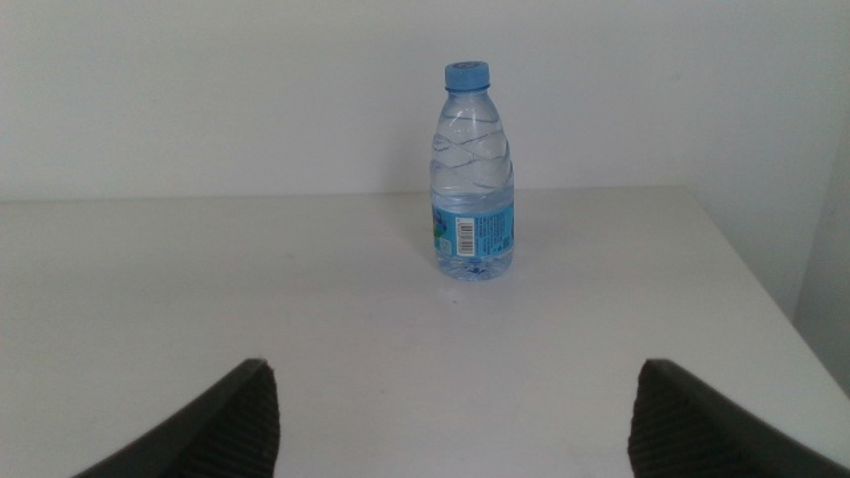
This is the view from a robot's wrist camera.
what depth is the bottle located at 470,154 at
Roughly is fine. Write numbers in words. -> Four hundred forty-six millimetres
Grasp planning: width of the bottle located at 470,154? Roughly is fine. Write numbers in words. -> Sixty-three millimetres
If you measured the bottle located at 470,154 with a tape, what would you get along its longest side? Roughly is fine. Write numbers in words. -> One hundred sixty-nine millimetres
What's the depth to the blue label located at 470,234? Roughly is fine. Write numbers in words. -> Four hundred sixty-six millimetres
